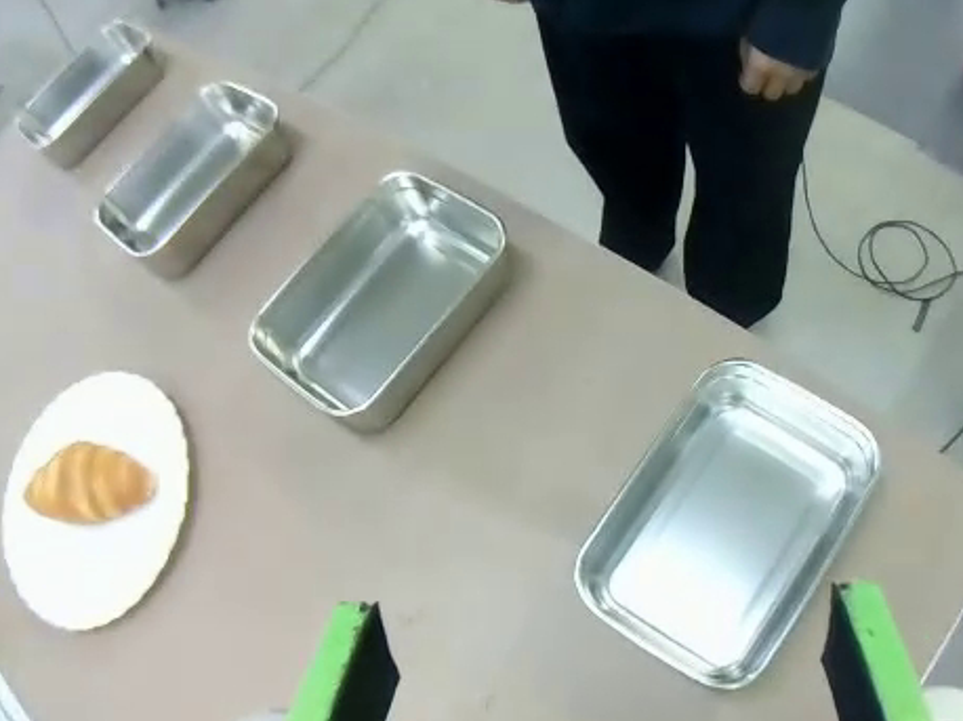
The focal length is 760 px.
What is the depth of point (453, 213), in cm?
55.3
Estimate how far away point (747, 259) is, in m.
1.185
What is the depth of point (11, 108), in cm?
218.3
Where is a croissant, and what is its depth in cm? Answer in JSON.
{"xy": [91, 484], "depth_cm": 51.2}
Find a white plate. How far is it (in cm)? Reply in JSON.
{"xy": [83, 574], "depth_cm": 51.7}
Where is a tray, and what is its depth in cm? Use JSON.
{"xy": [358, 328], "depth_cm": 56.8}
